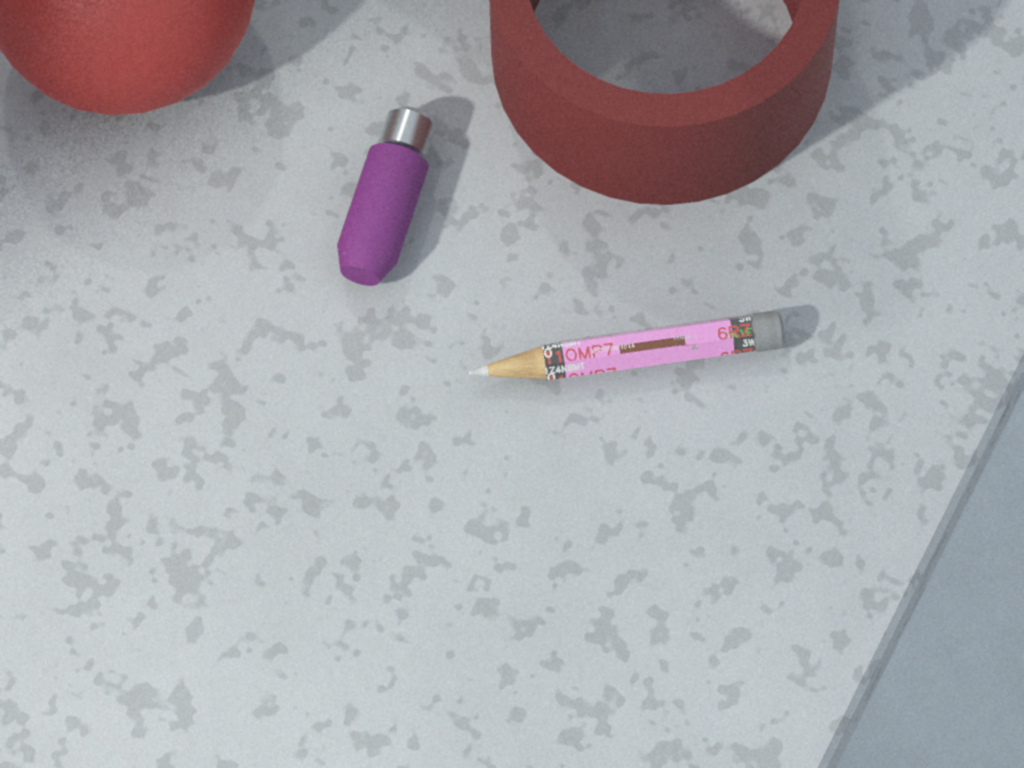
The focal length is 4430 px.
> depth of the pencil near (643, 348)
It's about 47.1 in away.
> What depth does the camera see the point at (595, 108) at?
It's about 46.6 in away.
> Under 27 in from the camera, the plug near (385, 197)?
no
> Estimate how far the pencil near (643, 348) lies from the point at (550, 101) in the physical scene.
Somewhere around 2.8 in.
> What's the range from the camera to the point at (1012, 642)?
The depth is 76.8 in.
